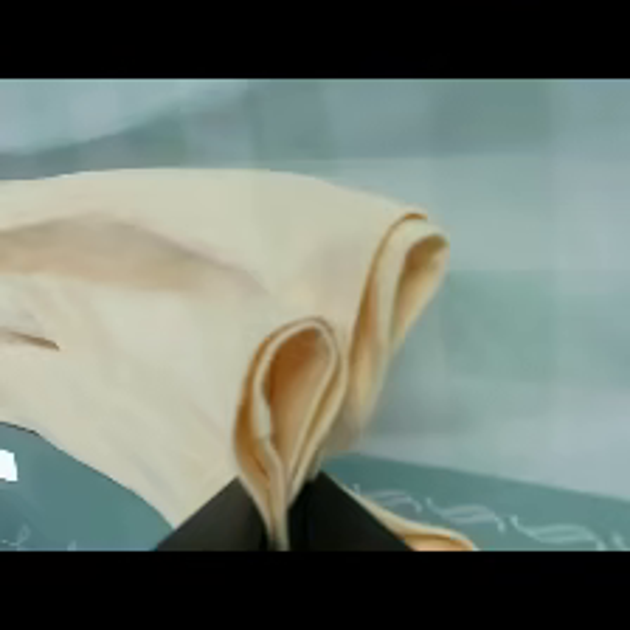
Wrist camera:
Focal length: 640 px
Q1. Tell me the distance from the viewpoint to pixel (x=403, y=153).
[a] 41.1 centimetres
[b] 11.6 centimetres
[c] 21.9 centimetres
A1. [c] 21.9 centimetres

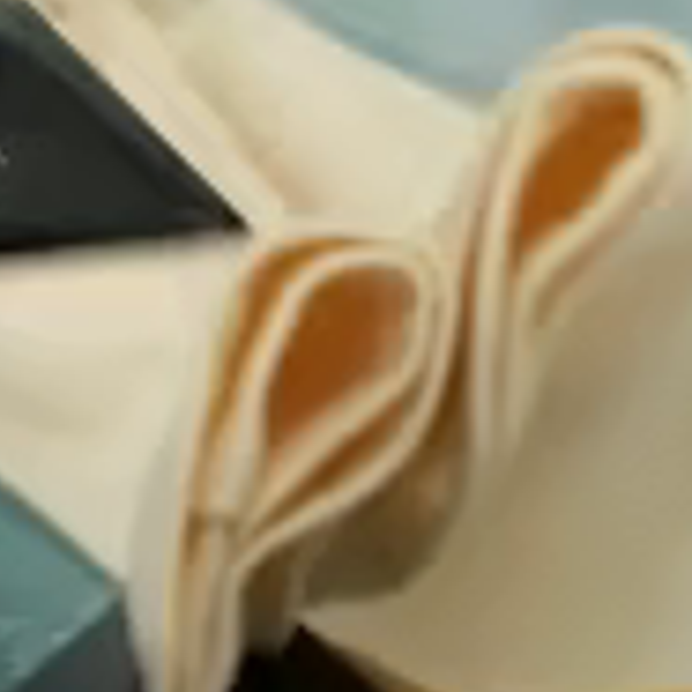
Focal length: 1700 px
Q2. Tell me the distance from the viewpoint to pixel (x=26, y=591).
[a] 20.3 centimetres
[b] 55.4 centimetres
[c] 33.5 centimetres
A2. [b] 55.4 centimetres

